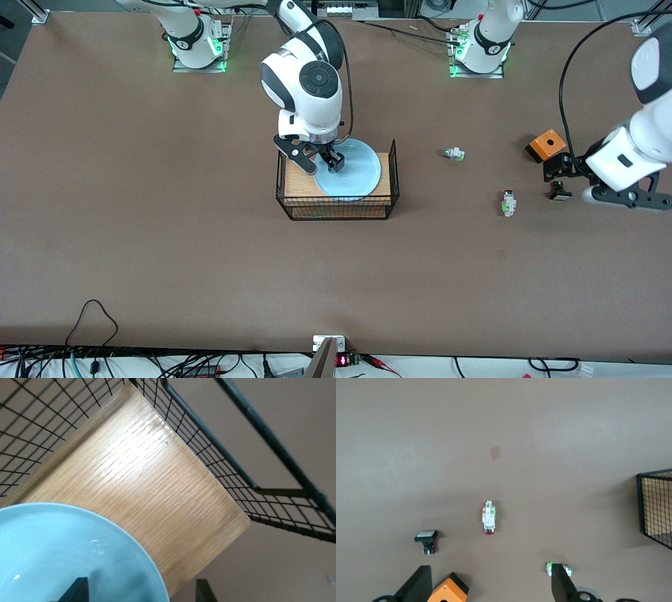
What is the projected distance from the fingertips to the plate seen at x=51, y=558 along the approach direction (centimeters)? Use a full sentence.

In the pointing direction, the distance still to close between the jaws and the plate seen at x=51, y=558 is 0.9 centimeters.

distance left right from fingers to the plate seen at x=51, y=558 (centimeters)? Use a full sentence.

The lateral move that lines the hand up with the plate seen at x=51, y=558 is 7.3 centimeters left.

To aim the TCP right at the plate seen at x=51, y=558, is that up or down in the image? Use a full sentence.

Going by the hand-eye camera, the hand must shift toward the plate seen at x=51, y=558 up.

